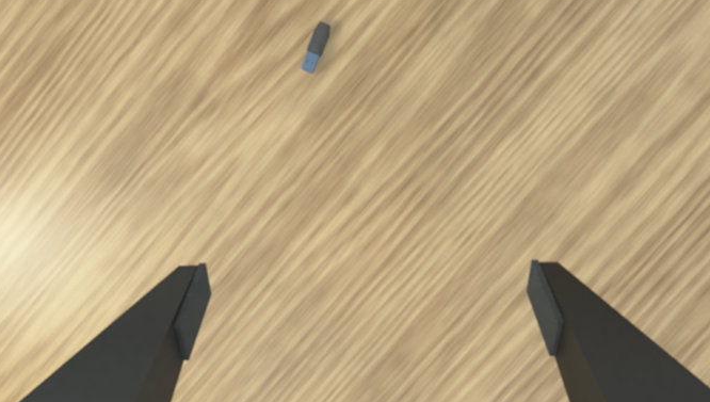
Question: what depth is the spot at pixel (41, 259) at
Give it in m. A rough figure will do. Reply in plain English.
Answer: Roughly 0.41 m from the viewpoint.

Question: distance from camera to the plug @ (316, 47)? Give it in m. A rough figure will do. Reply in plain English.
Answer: 0.38 m, roughly.

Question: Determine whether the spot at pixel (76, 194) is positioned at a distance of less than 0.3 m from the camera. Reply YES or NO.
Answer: NO

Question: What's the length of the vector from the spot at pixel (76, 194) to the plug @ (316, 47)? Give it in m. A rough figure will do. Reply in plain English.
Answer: approx 0.19 m

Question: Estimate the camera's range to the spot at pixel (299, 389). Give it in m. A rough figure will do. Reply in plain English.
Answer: 0.41 m, roughly.

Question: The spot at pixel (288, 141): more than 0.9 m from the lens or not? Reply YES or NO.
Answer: NO

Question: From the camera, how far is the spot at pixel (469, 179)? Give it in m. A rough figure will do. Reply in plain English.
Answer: Roughly 0.40 m from the viewpoint.

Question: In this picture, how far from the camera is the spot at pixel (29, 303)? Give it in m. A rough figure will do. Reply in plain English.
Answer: About 0.41 m from the camera.

